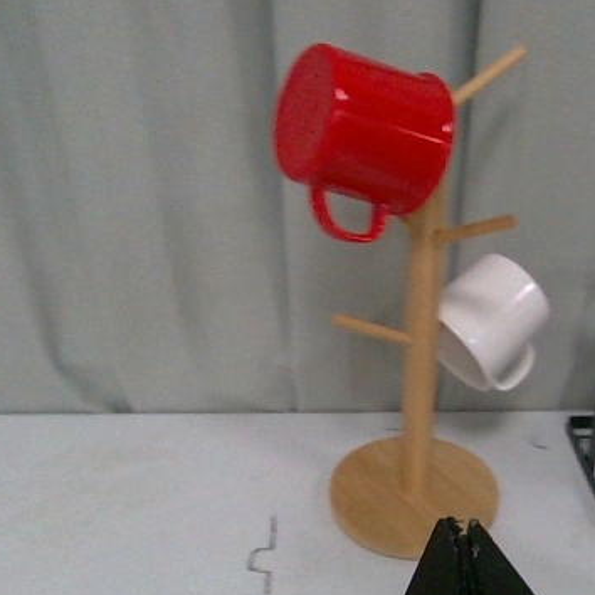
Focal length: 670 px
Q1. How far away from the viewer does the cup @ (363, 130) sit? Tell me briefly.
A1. In this image, the depth of the cup @ (363, 130) is roughly 31.3 centimeters.

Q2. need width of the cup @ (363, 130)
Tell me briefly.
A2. To fit around the cup @ (363, 130), the fingers should spread 8.9 centimeters.

